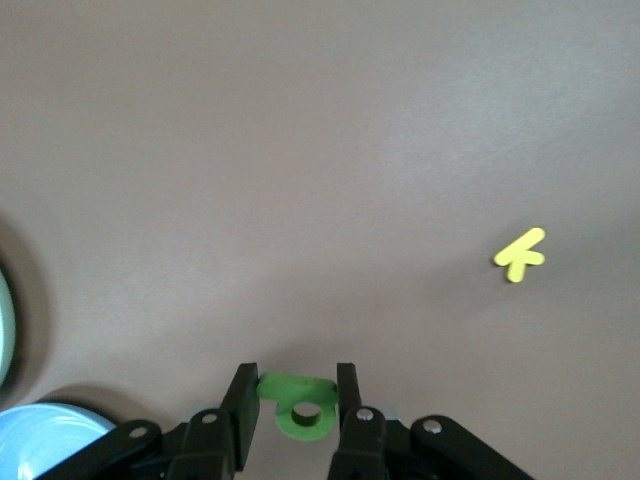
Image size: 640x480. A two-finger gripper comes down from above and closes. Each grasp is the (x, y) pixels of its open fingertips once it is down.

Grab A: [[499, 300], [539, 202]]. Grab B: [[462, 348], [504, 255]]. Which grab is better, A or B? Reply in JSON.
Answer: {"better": "A", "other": "finger_hits_object"}

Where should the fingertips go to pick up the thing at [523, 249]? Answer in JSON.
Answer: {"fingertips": [[500, 228], [543, 278]]}

